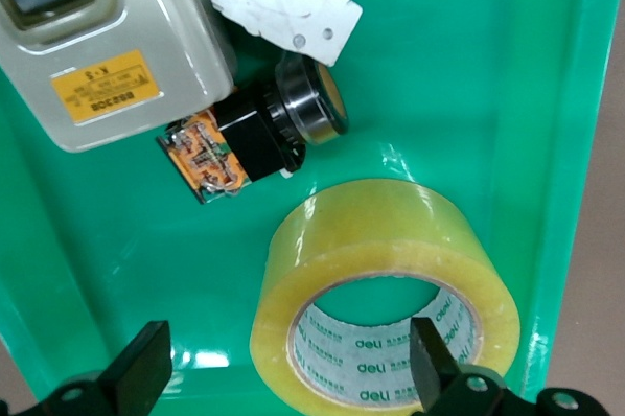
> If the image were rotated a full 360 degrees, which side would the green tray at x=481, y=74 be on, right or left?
Right.
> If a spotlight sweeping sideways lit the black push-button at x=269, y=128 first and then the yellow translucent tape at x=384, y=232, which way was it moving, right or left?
Right.
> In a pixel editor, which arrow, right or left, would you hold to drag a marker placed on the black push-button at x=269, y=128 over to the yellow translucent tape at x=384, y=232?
Right.
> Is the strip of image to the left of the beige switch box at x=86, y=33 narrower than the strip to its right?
Yes.
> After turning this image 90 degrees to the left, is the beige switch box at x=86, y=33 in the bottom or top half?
Bottom.
